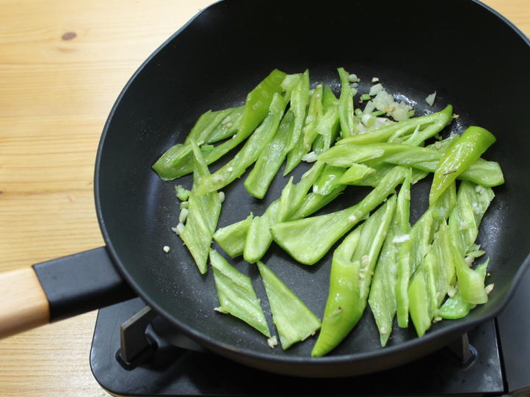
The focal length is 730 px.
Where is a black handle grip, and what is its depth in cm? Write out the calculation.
Pixel: (81, 283)
Endpoints: (42, 286), (123, 279)
Apparent size = √((123 − 42)² + (286 − 279)²) = 81 px
True size ≈ 4.1 cm
Distance from the camera = focal length × true size ÷ apparent size = 730 × 4.1 ÷ 81 = 37.0 cm
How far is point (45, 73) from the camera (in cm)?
62.5
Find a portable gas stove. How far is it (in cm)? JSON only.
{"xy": [454, 382], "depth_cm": 42.4}
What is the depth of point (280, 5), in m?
0.552
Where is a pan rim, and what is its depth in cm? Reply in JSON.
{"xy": [379, 350], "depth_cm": 36.8}
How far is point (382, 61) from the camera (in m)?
0.588
